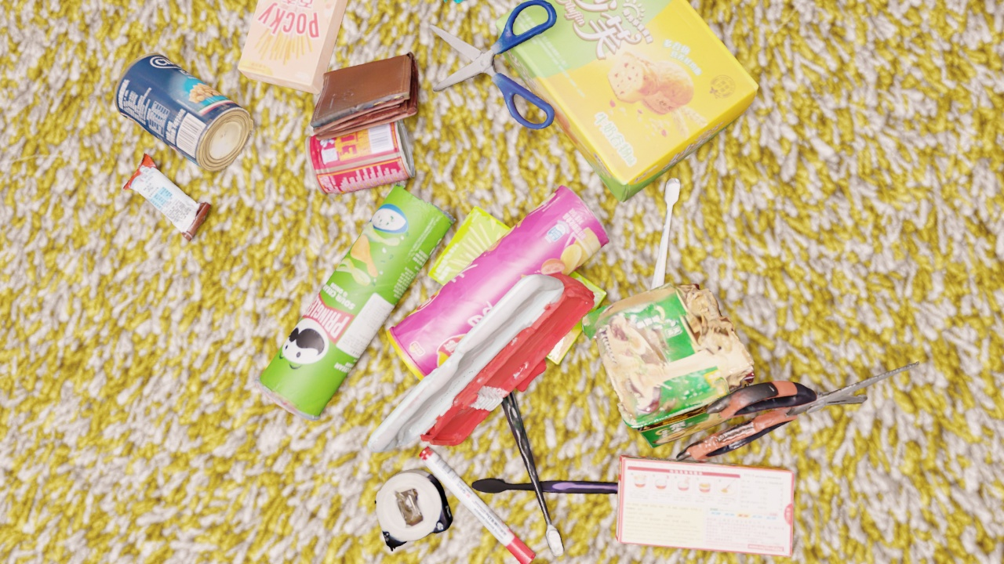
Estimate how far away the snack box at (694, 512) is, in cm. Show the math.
Edge pixels: (618, 499), (793, 513)
True size across the line of sight: about 16.1 cm
Size in the image = sqrt((793 - 618)^2 + (513 - 499)^2) = 176 px
Focal length: about 720 px
Depth = focal length * true size / size in the image = 720 * 16.1 / 176 = 65.9 cm
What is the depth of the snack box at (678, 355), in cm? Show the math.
Edge pixels: (644, 292), (705, 429)
True size across the line of sight: about 13.2 cm
Size in the image = sqrt((705 - 644)^2 + (429 - 292)^2) = 150 px
Depth = focal length * true size / size in the image = 720 * 13.2 / 150 = 63.4 cm
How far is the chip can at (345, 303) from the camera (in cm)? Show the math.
Edge pixels: (424, 201), (281, 406)
True size across the line of sight: about 24.2 cm
Size in the image = sqrt((424 - 281)^2 + (406 - 201)^2) = 250 px
Depth = focal length * true size / size in the image = 720 * 24.2 / 250 = 69.7 cm
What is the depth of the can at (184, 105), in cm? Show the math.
Edge pixels: (124, 72), (241, 151)
True size across the line of sight: about 14.3 cm
Size in the image = sqrt((241 - 124)^2 + (151 - 72)^2) = 141 px
Depth = focal length * true size / size in the image = 720 * 14.3 / 141 = 73.0 cm
